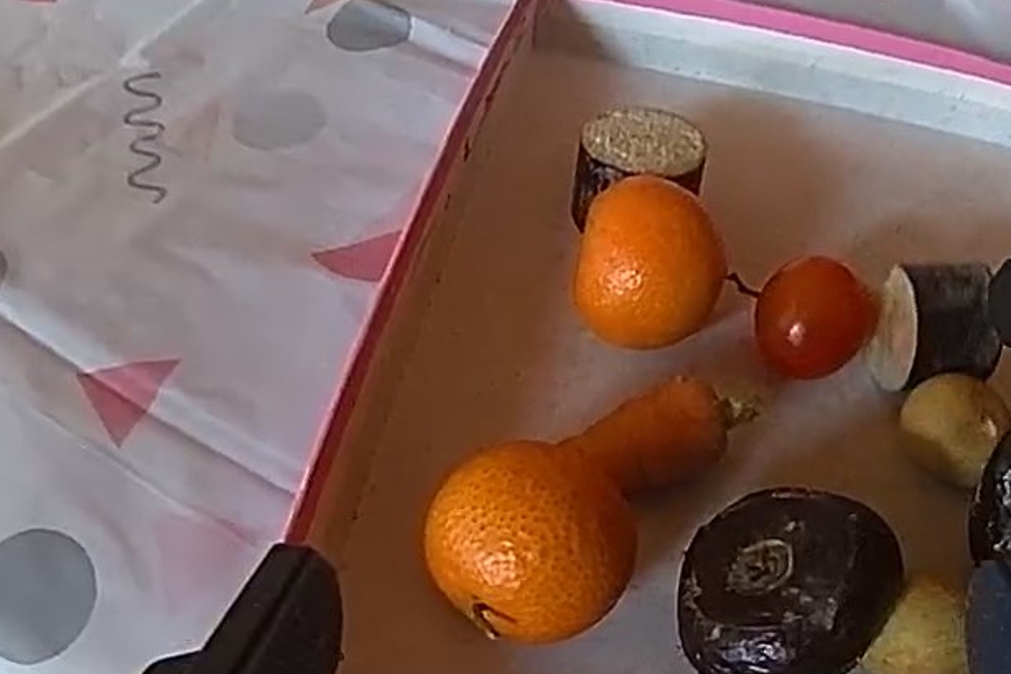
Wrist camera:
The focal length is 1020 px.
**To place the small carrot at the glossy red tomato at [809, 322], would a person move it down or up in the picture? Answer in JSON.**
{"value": "up"}

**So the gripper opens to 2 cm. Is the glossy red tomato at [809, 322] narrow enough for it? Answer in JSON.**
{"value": false}

